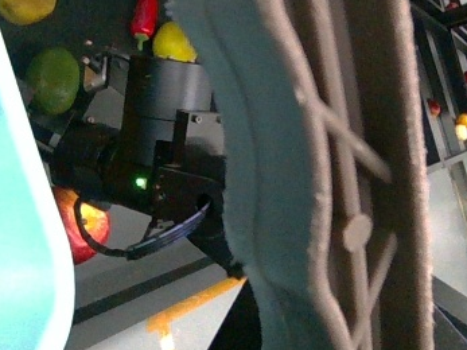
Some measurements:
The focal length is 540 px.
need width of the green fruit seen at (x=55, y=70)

Something like 5.3 cm.

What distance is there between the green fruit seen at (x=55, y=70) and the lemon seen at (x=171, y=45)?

Approximately 21.4 cm.

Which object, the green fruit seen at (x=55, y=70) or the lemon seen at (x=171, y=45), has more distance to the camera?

The farther one is the lemon.

